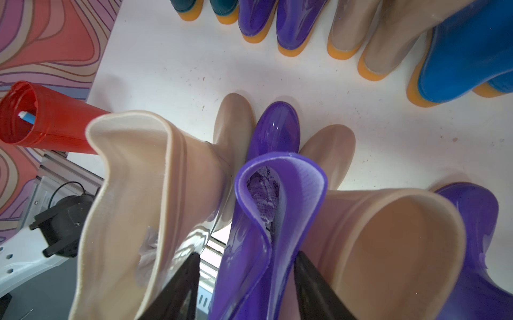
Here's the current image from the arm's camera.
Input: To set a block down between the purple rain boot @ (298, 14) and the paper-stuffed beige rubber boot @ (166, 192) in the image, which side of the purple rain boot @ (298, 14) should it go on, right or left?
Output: left
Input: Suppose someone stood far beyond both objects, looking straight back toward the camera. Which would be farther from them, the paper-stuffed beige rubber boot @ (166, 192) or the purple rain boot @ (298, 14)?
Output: the paper-stuffed beige rubber boot
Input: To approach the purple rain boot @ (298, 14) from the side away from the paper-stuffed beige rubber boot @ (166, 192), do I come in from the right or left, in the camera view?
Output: right
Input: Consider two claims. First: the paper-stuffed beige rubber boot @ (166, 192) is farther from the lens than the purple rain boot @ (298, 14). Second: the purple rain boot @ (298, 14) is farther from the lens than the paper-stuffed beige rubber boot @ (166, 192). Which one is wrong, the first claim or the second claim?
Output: the first claim
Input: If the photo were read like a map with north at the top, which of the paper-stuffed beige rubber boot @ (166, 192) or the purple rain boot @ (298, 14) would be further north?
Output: the purple rain boot
